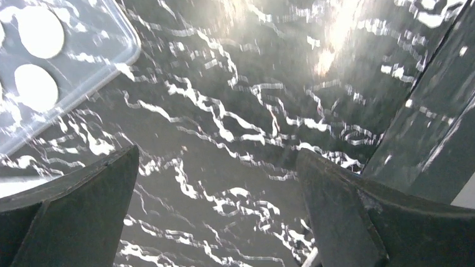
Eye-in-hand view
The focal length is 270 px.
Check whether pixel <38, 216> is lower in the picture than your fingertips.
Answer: yes
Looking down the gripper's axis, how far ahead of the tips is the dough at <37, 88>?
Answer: 19.8 centimetres
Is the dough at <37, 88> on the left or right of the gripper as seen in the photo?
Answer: left
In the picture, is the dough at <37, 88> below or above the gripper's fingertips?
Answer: above
